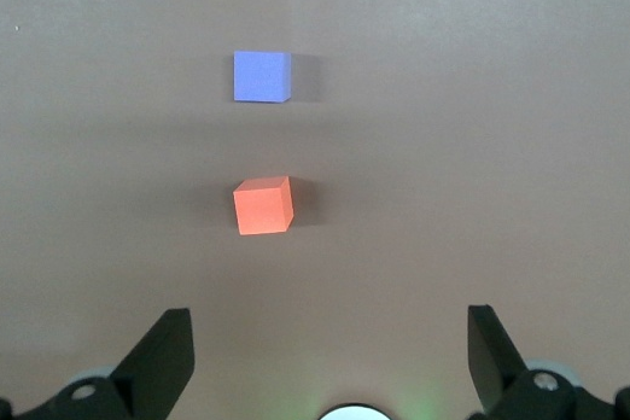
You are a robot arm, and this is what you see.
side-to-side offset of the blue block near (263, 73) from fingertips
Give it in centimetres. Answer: 10.4 cm left.
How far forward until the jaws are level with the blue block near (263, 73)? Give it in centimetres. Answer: Around 42.1 cm.
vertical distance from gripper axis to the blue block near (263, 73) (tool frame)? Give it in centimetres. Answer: 9.9 cm up.
